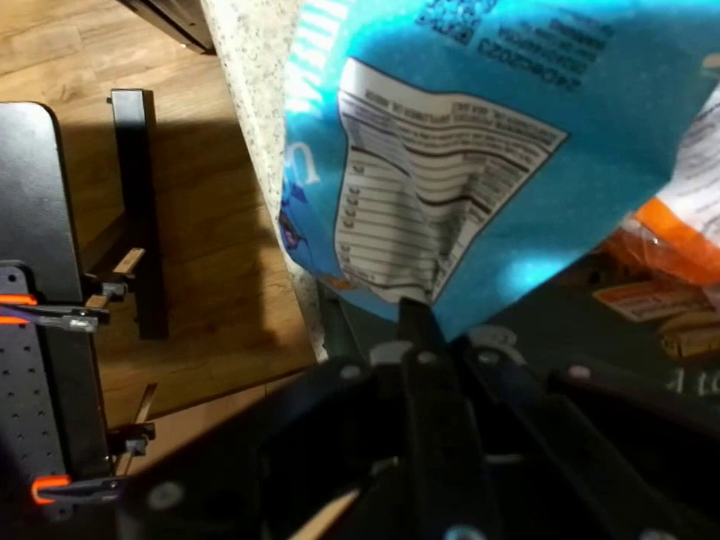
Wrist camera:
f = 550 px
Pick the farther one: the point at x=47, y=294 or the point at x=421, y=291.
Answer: The point at x=47, y=294 is further.
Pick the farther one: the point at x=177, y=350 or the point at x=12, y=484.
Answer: The point at x=177, y=350 is further.
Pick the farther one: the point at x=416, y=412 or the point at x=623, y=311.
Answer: The point at x=623, y=311 is further.
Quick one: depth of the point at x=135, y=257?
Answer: 714mm from the camera.
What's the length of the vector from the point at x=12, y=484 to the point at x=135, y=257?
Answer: Roughly 301mm in a straight line.
